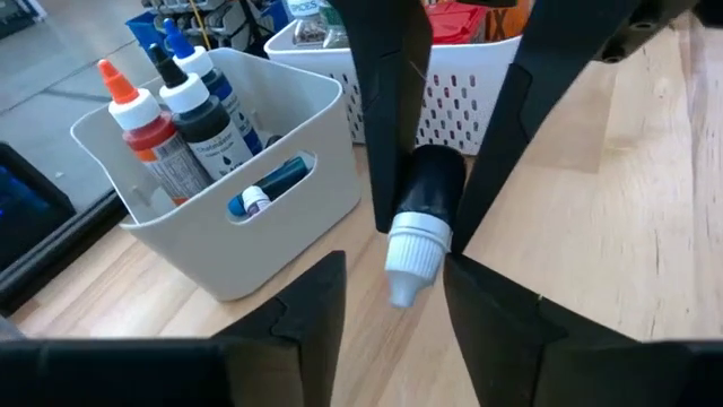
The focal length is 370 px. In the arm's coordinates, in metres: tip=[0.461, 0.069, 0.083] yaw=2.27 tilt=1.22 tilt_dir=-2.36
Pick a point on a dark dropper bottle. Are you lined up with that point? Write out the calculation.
Dark dropper bottle: at (420, 224)
Where the gripper would land if it went straight down: (398, 270)
Error right in the image ≈ 0.009 m
Error up in the image ≈ 0.001 m
Image right, in the arm's axes = (cos(yaw), sin(yaw)) = (cos(2.27), sin(2.27)) = (-0.644, 0.765)
Image up, in the arm's axes = (-sin(yaw), cos(yaw)) = (-0.765, -0.644)
Move = error right * image right + error up * image up = 0.009 * (-0.644, 0.765) + 0.001 * (-0.765, -0.644) = (-0.007, 0.006) m
New position = tip + move = (0.461, 0.069) + (-0.007, 0.006) = (0.454, 0.075) m
Length of the move = sqrt((-0.007)^2 + 0.006^2) = 0.009 m
Lined up (within 0.02 m)? 0.009 < 0.02, so yes
